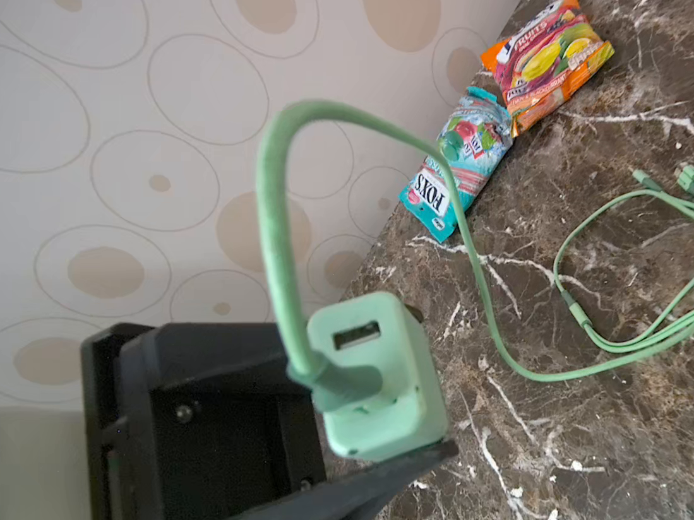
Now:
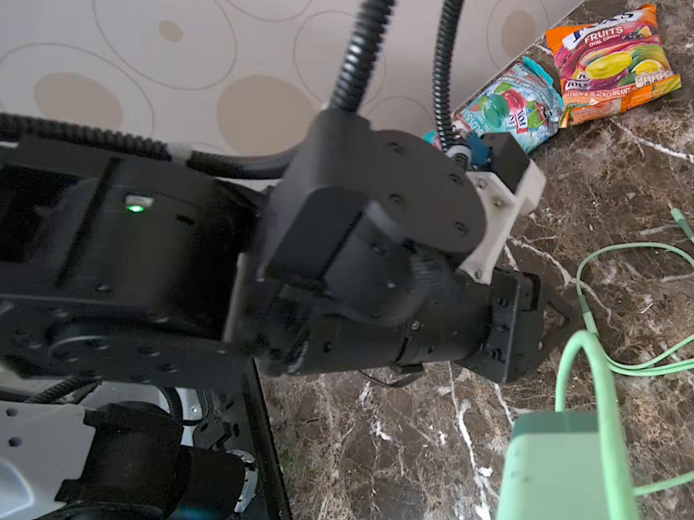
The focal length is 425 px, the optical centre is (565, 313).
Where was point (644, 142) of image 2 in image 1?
[594, 120]
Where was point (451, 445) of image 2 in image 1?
[481, 476]
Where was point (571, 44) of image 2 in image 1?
[505, 57]
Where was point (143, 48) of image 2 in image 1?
[142, 205]
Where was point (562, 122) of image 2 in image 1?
[512, 131]
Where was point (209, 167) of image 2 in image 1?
moved
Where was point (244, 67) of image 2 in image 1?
[229, 191]
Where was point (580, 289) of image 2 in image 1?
[561, 284]
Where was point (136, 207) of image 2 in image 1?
moved
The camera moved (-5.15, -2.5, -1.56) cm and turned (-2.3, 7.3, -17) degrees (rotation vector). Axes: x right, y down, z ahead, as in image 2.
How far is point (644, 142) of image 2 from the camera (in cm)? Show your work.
Match in image 1: (594, 120)
Lens distortion: small, but non-square pixels can throw off triangulation
Estimated depth ≈ 44.5 cm
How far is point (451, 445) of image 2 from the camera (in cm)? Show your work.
Match in image 1: (481, 476)
Lens distortion: small, but non-square pixels can throw off triangulation
Estimated depth ≈ 37.4 cm
